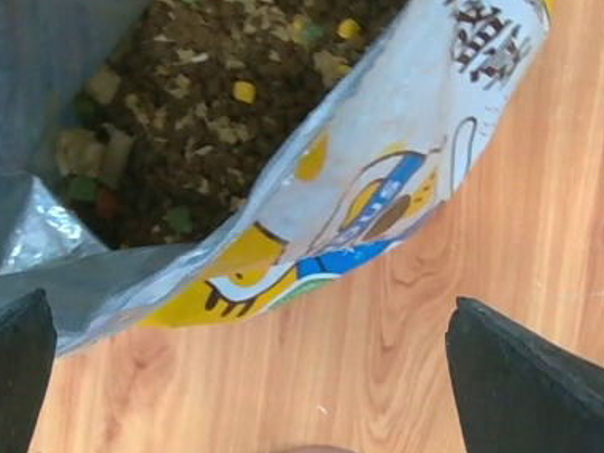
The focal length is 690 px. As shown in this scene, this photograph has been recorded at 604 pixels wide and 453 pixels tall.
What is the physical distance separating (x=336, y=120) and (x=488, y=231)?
0.256 m

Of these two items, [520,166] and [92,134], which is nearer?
[92,134]

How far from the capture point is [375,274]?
41.8cm

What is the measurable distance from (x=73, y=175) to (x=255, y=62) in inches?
3.83

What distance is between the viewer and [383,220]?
9.04 inches

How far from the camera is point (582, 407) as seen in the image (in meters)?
0.091

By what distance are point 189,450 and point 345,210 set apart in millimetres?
323

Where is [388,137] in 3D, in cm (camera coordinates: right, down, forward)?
(2.2, -2.3, 18.3)

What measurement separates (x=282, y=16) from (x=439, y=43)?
0.437 ft

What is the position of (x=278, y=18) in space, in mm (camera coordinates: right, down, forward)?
(-11, -90, 295)

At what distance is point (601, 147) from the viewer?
0.373 m

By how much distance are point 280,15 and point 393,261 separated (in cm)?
17.5

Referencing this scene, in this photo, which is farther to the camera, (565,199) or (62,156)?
(565,199)

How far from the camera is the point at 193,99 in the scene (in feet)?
1.013

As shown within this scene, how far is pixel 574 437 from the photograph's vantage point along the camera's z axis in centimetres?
9.3

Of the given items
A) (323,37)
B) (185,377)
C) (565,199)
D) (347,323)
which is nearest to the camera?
(323,37)

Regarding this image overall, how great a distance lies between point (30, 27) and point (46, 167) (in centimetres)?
5.7

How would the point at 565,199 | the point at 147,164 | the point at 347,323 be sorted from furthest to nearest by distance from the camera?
1. the point at 347,323
2. the point at 565,199
3. the point at 147,164

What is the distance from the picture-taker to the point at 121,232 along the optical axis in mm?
319

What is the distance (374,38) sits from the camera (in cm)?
28.0

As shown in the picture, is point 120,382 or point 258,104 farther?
point 120,382

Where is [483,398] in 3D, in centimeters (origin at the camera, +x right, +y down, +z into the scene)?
(3.3, 3.1, 12.7)

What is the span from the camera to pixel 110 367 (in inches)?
19.38
